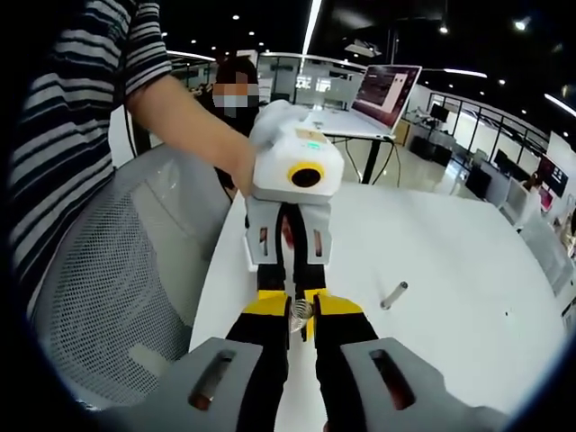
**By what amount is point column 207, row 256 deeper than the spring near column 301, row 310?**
About 18.4 cm

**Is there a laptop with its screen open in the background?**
Yes, it is open

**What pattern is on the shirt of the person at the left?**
Horizontal stripes

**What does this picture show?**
A black and yellow gripper holds a small metal coil over a white table with a small metal cylinder on it, facing another white device held by a person in a large office.

